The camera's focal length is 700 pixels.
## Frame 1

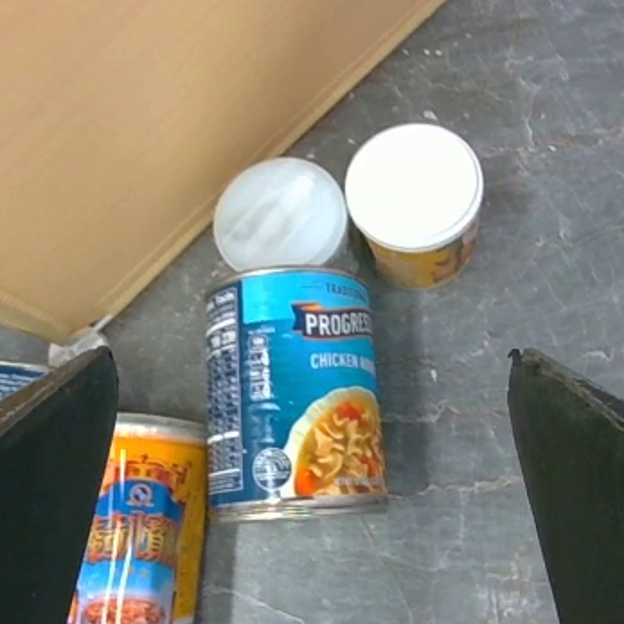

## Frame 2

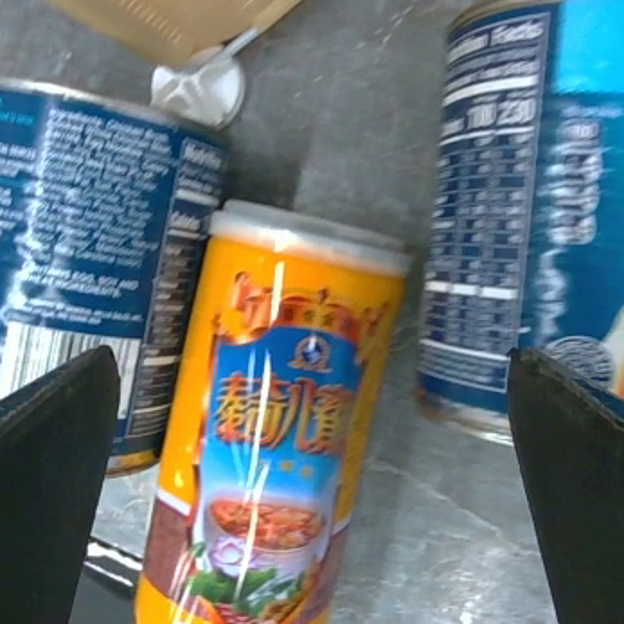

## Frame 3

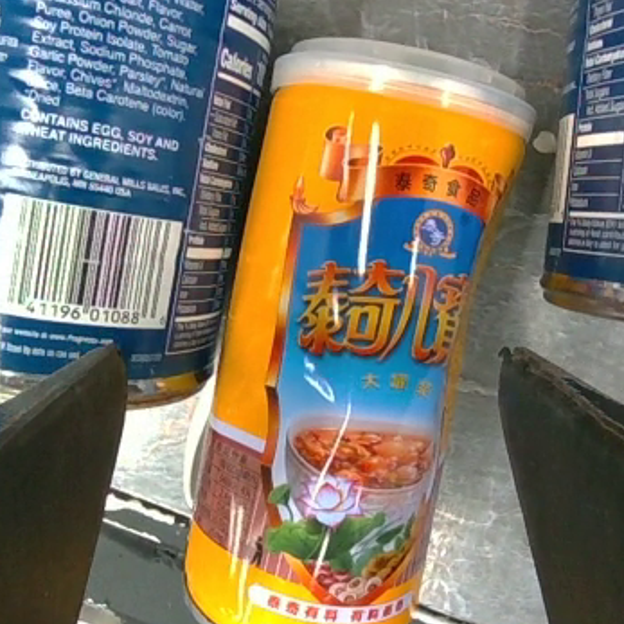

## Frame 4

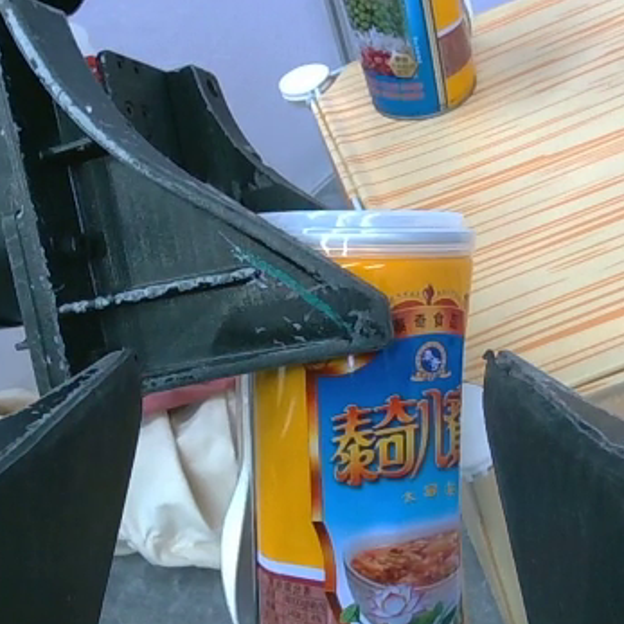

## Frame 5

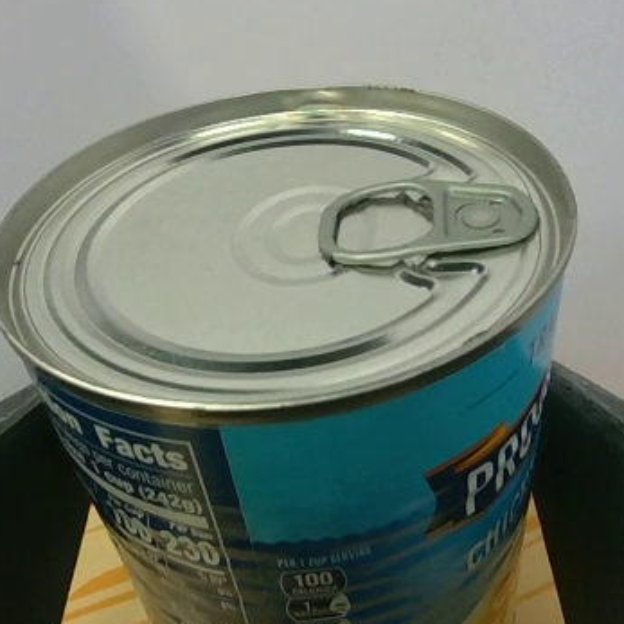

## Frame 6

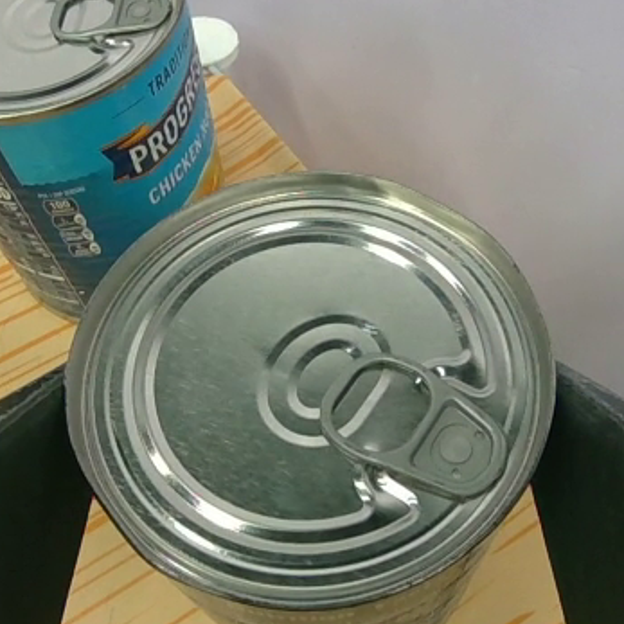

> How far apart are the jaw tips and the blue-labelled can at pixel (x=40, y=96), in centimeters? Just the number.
9.6
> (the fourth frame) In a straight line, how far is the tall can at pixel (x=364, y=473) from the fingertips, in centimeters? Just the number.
4.1
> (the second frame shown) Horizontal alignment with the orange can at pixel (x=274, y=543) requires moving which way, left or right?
left
